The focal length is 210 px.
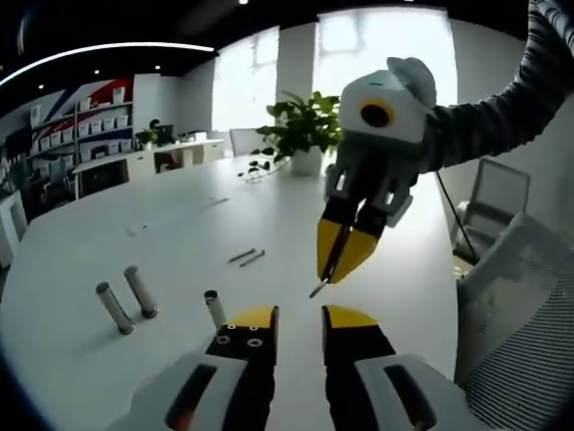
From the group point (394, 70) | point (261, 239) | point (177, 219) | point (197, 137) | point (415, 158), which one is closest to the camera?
point (394, 70)

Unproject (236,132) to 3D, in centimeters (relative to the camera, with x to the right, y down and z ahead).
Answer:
(-42.0, -68.4, 163.9)

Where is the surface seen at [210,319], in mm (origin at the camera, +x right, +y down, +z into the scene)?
(-90, 121, 217)

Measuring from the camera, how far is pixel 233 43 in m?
3.082

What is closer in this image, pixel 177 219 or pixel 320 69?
pixel 177 219

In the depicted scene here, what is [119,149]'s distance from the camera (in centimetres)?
352.6

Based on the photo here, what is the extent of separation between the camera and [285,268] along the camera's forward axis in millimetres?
316

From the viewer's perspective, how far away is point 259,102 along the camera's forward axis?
3184 mm

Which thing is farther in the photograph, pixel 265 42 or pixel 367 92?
pixel 265 42

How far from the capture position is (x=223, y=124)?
3878mm

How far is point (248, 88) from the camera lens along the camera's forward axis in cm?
323.1

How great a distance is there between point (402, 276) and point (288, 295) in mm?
182

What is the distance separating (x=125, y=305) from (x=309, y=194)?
55.3cm

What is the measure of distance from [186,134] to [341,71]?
294.9cm

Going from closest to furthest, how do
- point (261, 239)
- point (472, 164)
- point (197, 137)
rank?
point (261, 239), point (472, 164), point (197, 137)

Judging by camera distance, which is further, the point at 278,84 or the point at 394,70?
the point at 278,84

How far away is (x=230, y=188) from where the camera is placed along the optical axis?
683 millimetres

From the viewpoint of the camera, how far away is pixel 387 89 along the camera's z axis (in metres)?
0.122

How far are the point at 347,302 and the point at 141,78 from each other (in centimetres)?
598.2

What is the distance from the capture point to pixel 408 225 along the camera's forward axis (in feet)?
1.523

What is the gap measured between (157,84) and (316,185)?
561.5 cm

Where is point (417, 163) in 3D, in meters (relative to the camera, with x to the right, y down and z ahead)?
(0.114, -0.045, 0.158)

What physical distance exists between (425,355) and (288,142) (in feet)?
2.596
